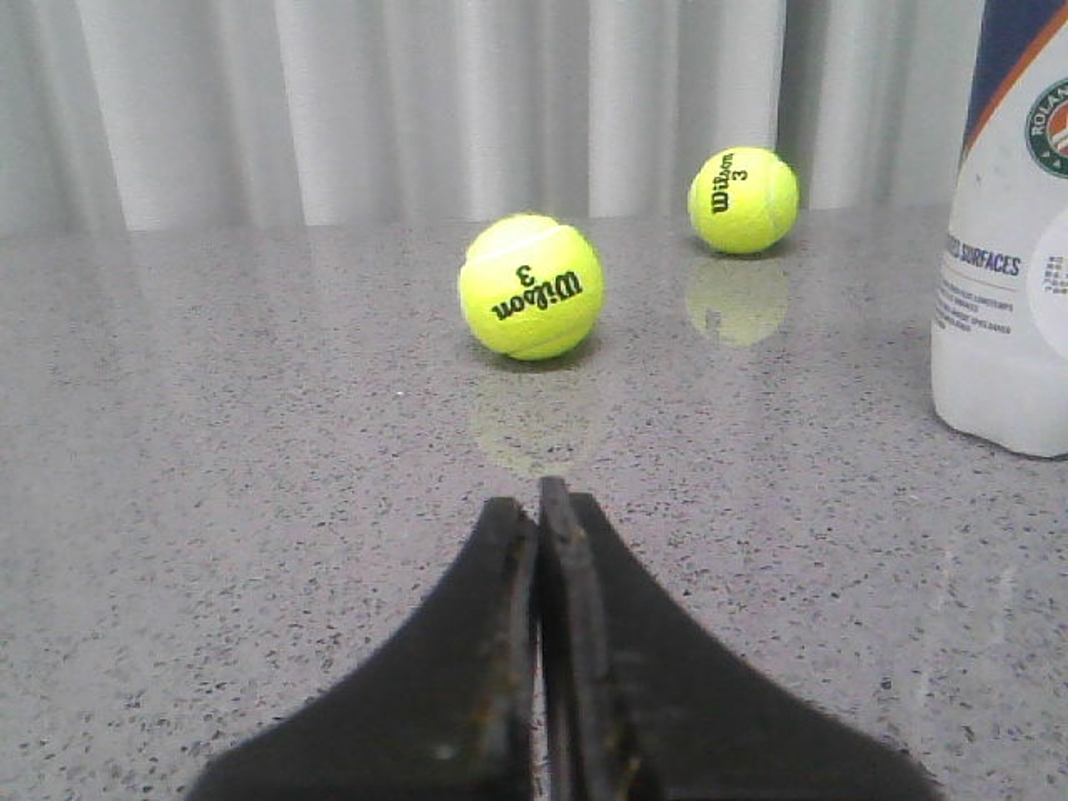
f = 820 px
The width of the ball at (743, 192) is 6.6 cm.
